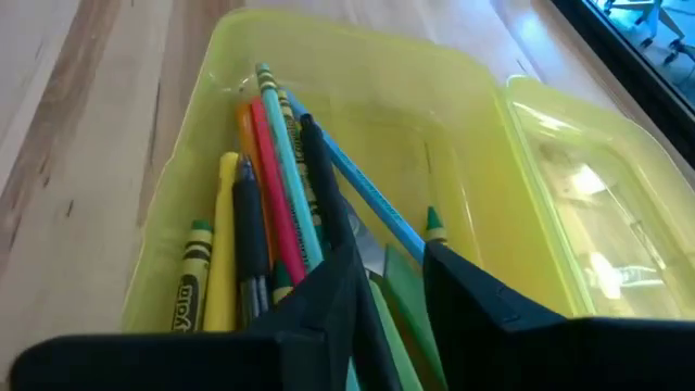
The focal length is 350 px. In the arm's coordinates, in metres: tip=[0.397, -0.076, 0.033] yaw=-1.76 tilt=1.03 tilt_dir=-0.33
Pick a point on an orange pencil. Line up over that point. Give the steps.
Orange pencil: pixel (247, 139)
Where the gripper would land: (369, 285)
Gap right in the image ~ -0.055 m
Gap up in the image ~ 0.064 m
Image right, in the arm's axes = (cos(yaw), sin(yaw)) = (cos(-1.76), sin(-1.76)) = (-0.188, -0.982)
Image up, in the arm's axes = (-sin(yaw), cos(yaw)) = (0.982, -0.188)
Move = gap right * image right + gap up * image up = -0.055 * (-0.188, -0.982) + 0.064 * (0.982, -0.188) = (0.073, 0.042) m
Target = tip + move = (0.397, -0.076) + (0.073, 0.042) = (0.470, -0.034) m
Distance to move = sqrt(0.073**2 + 0.042**2) = 0.084 m
Lined up before moving (within 0.02 m)? 0.084 >= 0.02, so no
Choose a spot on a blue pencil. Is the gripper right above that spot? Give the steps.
Blue pencil: pixel (406, 235)
Where the gripper would land: (369, 285)
Gap right in the image ~ 0.014 m
Gap up in the image ~ 0.021 m
Image right, in the arm's axes = (cos(yaw), sin(yaw)) = (cos(-1.76), sin(-1.76)) = (-0.188, -0.982)
Image up, in the arm's axes = (-sin(yaw), cos(yaw)) = (0.982, -0.188)
Move = gap right * image right + gap up * image up = 0.014 * (-0.188, -0.982) + 0.021 * (0.982, -0.188) = (0.018, -0.018) m
Target = tip + move = (0.397, -0.076) + (0.018, -0.018) = (0.415, -0.094) m
Distance to move = sqrt(0.018**2 + (-0.018)**2) = 0.025 m
Lined up (within 0.02 m)? 0.025 >= 0.02, so no
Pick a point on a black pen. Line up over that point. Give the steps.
Black pen: pixel (250, 228)
Where the gripper would land: (369, 285)
Gap right in the image ~ -0.045 m
Gap up in the image ~ 0.017 m
Image right, in the arm's axes = (cos(yaw), sin(yaw)) = (cos(-1.76), sin(-1.76)) = (-0.188, -0.982)
Image up, in the arm's axes = (-sin(yaw), cos(yaw)) = (0.982, -0.188)
Move = gap right * image right + gap up * image up = -0.045 * (-0.188, -0.982) + 0.017 * (0.982, -0.188) = (0.025, 0.041) m
Target = tip + move = (0.397, -0.076) + (0.025, 0.041) = (0.422, -0.035) m
Distance to move = sqrt(0.025**2 + 0.041**2) = 0.048 m
Lined up before moving (within 0.02 m)? 0.048 >= 0.02, so no
